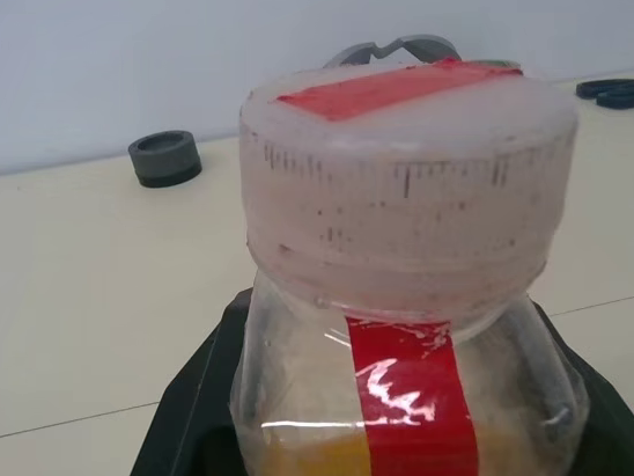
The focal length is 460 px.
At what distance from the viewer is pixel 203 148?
51.2 cm

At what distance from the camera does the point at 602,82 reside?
517 millimetres

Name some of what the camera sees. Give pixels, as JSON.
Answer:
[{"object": "pinkish cap", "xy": [407, 167]}]

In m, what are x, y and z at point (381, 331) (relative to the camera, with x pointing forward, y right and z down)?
(0.062, 0.009, 0.013)

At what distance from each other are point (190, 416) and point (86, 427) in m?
0.19

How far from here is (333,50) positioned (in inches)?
19.99

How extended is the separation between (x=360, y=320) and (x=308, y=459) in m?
0.02

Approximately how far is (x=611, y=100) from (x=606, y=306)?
0.35 m

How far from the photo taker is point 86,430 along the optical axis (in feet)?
0.70

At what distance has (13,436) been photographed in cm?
21.5

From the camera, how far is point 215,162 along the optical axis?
18.58 inches

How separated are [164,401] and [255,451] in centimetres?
1.5

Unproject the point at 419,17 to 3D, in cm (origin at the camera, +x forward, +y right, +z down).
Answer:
(50.4, 11.2, -23.9)

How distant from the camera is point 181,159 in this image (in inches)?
17.11

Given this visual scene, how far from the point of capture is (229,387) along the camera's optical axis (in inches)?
2.55
